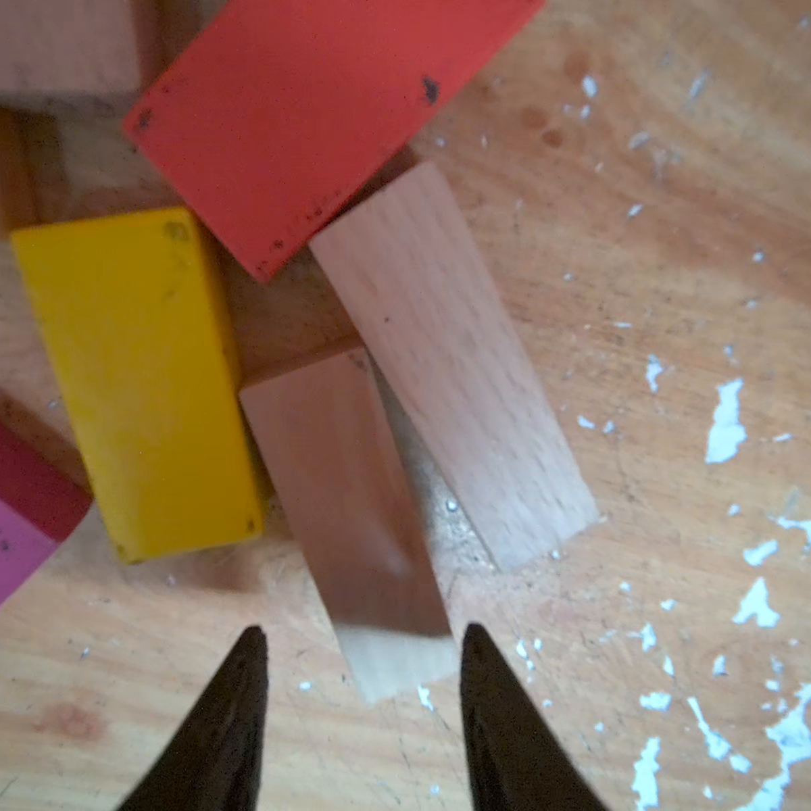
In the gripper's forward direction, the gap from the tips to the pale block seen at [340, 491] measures 1.0 cm.
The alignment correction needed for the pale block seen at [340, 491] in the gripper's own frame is 0.5 cm to the left and 3.1 cm up.
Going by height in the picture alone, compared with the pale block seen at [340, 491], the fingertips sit lower.
